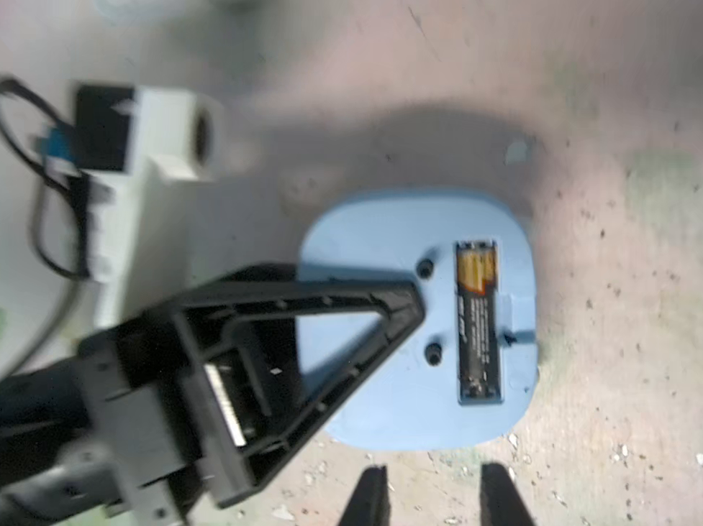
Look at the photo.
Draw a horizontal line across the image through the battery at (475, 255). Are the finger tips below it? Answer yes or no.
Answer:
yes
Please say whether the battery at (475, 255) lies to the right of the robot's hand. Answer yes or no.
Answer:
yes
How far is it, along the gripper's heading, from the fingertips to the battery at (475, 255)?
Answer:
approximately 88 millimeters
